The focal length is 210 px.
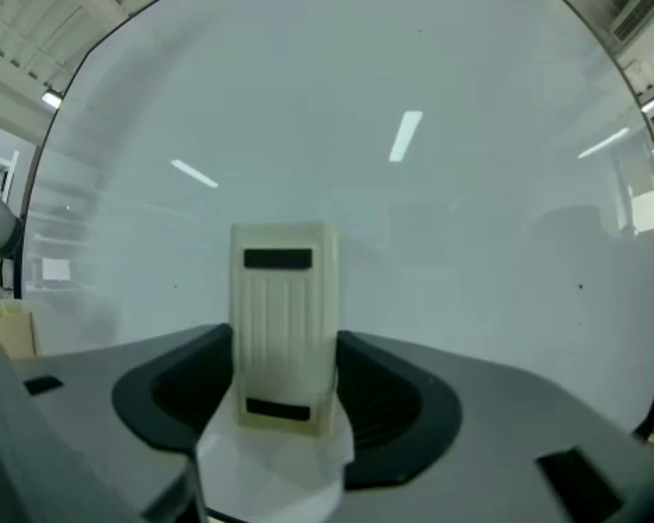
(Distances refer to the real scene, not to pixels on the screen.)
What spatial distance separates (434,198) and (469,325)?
96 millimetres

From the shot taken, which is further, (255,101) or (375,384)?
(255,101)

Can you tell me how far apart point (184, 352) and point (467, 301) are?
0.175 metres

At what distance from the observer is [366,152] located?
155 mm

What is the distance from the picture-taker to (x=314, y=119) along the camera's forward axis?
158 millimetres

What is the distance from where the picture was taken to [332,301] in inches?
4.07

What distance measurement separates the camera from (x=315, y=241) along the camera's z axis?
10.1cm

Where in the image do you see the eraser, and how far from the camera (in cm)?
(285,328), 10.2 cm

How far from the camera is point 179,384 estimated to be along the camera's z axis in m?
0.062

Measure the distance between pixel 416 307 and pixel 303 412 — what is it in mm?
97

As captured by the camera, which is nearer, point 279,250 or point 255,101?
point 279,250

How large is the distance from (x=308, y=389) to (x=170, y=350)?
0.069 metres

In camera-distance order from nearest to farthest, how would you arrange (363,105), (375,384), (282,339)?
(375,384), (282,339), (363,105)

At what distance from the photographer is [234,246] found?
9.7 centimetres

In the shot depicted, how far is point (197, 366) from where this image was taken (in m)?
0.075

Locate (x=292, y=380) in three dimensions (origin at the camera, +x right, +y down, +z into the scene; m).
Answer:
(-0.016, 0.062, 0.104)

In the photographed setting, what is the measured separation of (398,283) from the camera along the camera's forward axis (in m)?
0.149

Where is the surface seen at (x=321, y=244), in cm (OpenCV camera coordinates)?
(-0.3, -0.8, 10.1)
